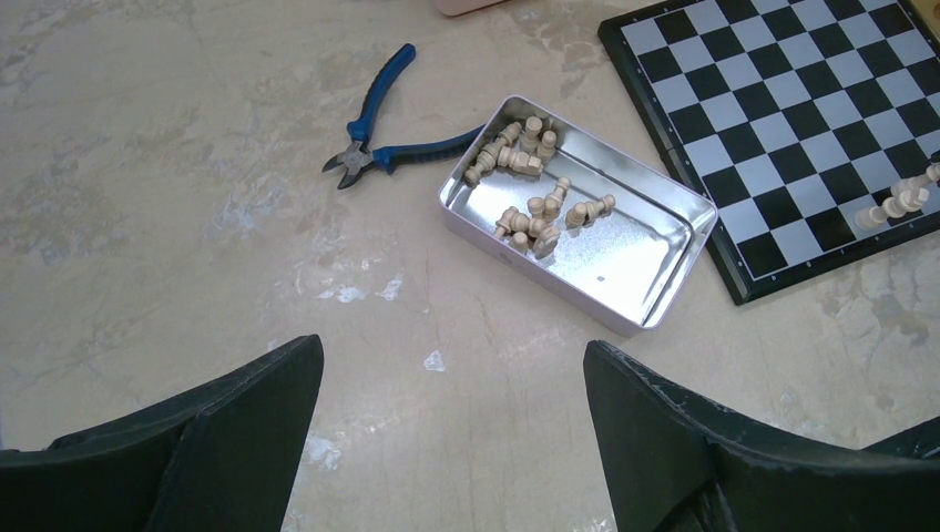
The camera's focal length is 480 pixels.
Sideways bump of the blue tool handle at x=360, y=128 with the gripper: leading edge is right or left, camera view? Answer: Left
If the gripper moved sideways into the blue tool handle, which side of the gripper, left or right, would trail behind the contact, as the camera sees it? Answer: Right
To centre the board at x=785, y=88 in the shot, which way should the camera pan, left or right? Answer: Right
